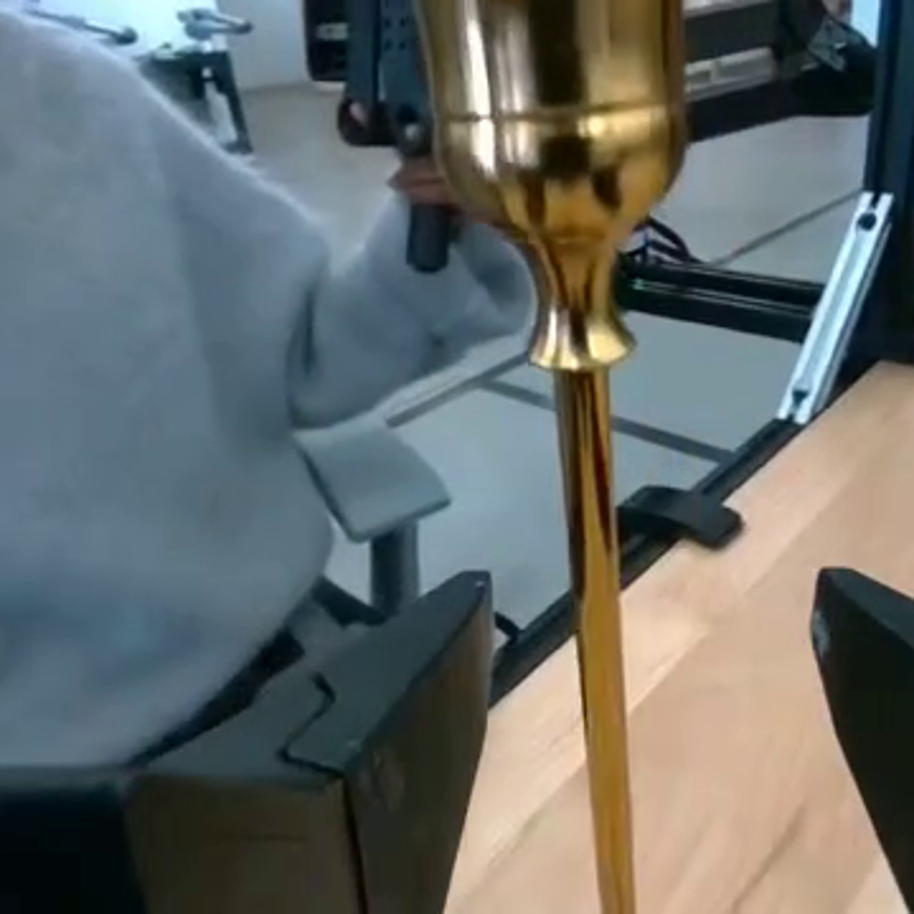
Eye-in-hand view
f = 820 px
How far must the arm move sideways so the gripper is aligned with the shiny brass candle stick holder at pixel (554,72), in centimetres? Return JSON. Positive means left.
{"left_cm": 1.2}

